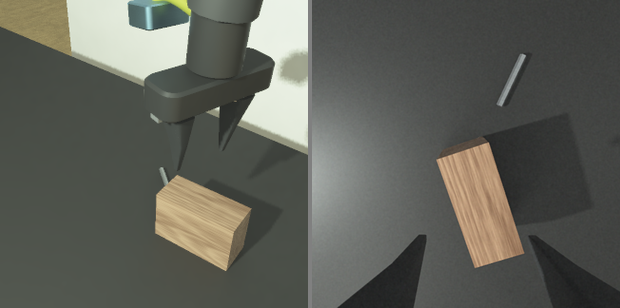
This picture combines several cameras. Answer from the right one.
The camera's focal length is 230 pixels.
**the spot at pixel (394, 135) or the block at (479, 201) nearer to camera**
the block at (479, 201)

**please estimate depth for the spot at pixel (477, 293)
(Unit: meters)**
approximately 0.281 meters

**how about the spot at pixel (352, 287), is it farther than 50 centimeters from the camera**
no

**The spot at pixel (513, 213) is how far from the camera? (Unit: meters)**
approximately 0.267 meters

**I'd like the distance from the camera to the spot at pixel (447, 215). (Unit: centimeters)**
approximately 26.6 centimeters

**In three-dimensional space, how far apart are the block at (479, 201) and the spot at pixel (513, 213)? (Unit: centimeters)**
approximately 8.8 centimeters

